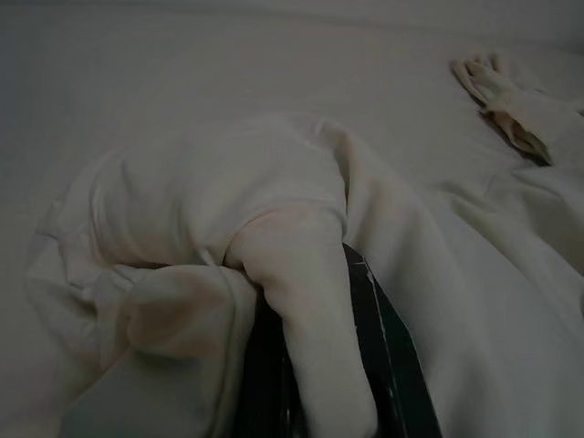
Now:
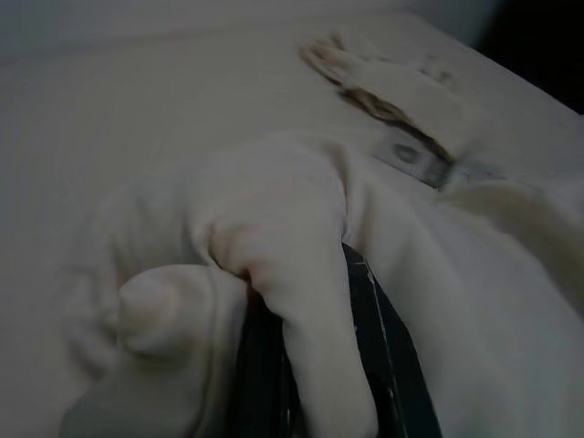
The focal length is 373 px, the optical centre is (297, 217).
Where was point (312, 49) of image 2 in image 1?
[465, 65]
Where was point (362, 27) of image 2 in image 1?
[517, 55]
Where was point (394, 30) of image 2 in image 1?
[550, 66]
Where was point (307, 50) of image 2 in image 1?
[459, 65]
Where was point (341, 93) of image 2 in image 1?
[482, 114]
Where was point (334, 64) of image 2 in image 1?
[484, 84]
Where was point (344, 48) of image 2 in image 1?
[499, 71]
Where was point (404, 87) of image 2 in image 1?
[555, 123]
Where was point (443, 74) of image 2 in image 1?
out of view
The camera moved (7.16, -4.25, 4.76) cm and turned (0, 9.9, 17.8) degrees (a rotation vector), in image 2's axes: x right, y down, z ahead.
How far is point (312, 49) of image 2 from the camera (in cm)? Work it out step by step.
Same point in image 1: (465, 65)
Lens distortion: small
With the camera's turn undone = (465, 65) rotated by (0, -9.9, -17.8) degrees = (343, 40)
Shift in x = 343 - 312 = 31 px
Pixels from centre = 343 - 297 = 46 px
Depth = (focal length * move right - pixels from centre * move ahead) / shift = (373 * 7.16 - 46 * 4.76) / 31 = (2670.68 - 218.96) / 31 = 2451.72 / 31 = 79.1 cm
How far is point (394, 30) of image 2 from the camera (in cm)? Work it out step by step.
Same point in image 1: (550, 66)
Lens distortion: small
With the camera's turn undone = (550, 66) rotated by (0, -9.9, -17.8) degrees = (415, 23)
Shift in x = 415 - 394 = 21 px
Pixels from centre = 415 - 297 = 118 px
Depth = (focal length * move right - pixels from centre * move ahead) / shift = (373 * 7.16 - 118 * 4.76) / 21 = (2670.68 - 561.68) / 21 = 2109 / 21 = 100.4 cm
